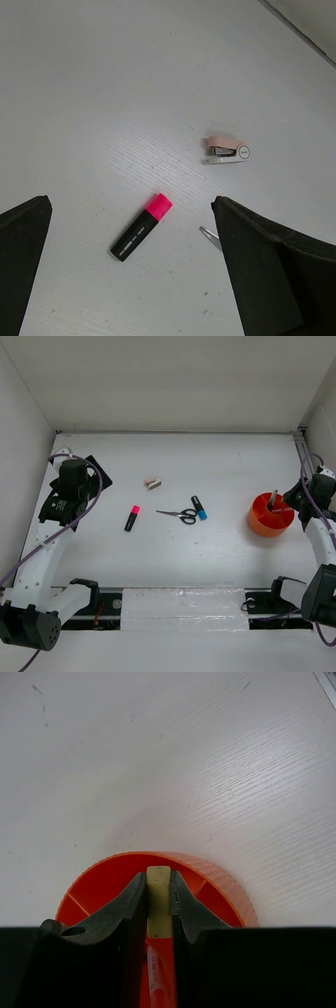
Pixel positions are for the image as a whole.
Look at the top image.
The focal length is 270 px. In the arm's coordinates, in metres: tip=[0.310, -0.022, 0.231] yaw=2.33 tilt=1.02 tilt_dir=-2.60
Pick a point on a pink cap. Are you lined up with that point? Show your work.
Pink cap: pixel (159, 206)
Spot straight below the gripper: (80, 199)
Gap right in the image ≈ 0.106 m
Gap up in the image ≈ -0.009 m
Image right, in the arm's axes = (cos(yaw), sin(yaw)) = (cos(2.33), sin(2.33)) = (-0.688, 0.725)
Image up, in the arm's axes = (-sin(yaw), cos(yaw)) = (-0.725, -0.688)
Move = gap right × image right + gap up × image up = 0.106 × (-0.688, 0.725) + (-0.009) × (-0.725, -0.688) = (-0.066, 0.083) m
New position = tip + move = (0.310, -0.022) + (-0.066, 0.083) = (0.244, 0.061) m
Length of the move = √((-0.066)² + 0.083²) = 0.106 m
Lined up (within 0.02 m)? 0.106 ≥ 0.02, so no
